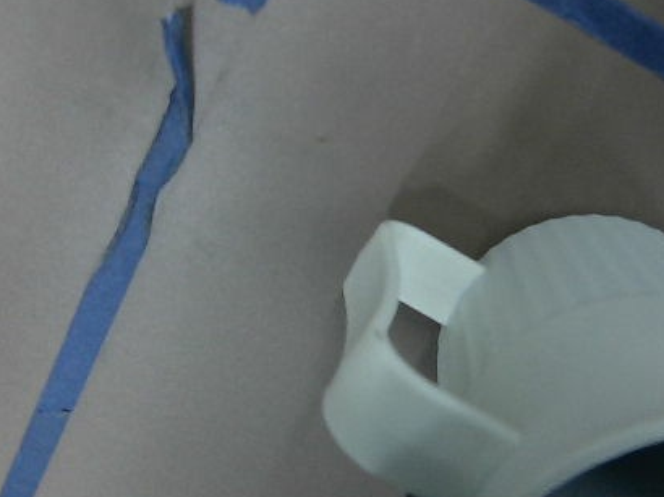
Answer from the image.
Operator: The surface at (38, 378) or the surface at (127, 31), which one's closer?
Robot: the surface at (127, 31)
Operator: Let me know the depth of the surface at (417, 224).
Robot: about 19.4 centimeters
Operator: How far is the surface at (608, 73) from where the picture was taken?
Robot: about 17.2 centimeters
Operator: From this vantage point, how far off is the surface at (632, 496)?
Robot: about 19.4 centimeters
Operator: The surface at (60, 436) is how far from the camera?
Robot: about 23.7 centimeters
